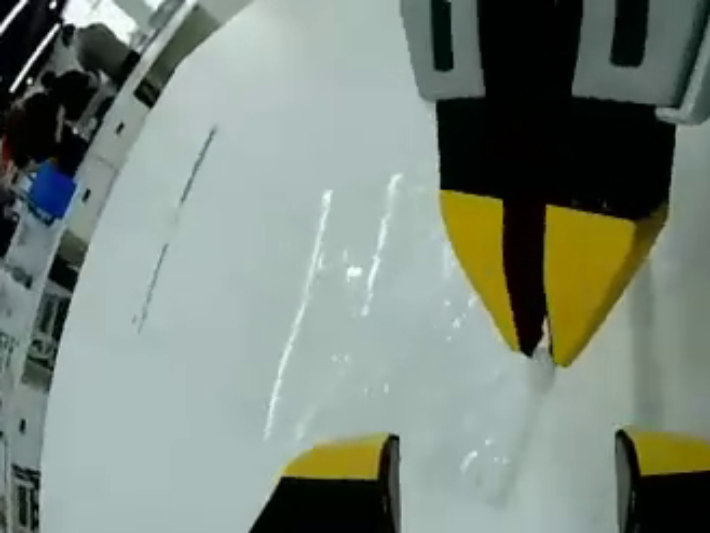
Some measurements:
**Find a white table and give the pixel.**
x=260, y=98

